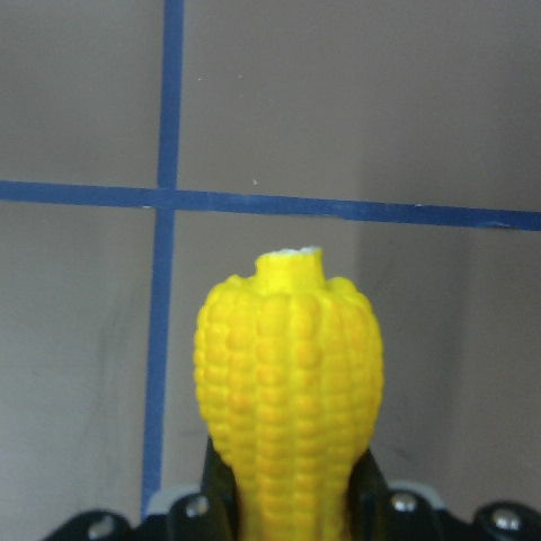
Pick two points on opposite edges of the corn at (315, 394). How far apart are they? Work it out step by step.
Real size: about 4.7 cm
Endpoints: (196, 394), (381, 394)
Size in the image = 381 - 196 = 185 px
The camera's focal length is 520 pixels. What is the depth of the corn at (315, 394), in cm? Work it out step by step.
Distance from the camera = focal length * real size / size in the image = 520 * 4.7 / 185 = 13.2 cm
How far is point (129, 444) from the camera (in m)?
0.270
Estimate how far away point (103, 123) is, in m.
0.264
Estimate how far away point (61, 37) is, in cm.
26.2
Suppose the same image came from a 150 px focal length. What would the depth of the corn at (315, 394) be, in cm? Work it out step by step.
Distance from the camera = focal length * real size / size in the image = 150 * 4.7 / 185 = 3.8 cm
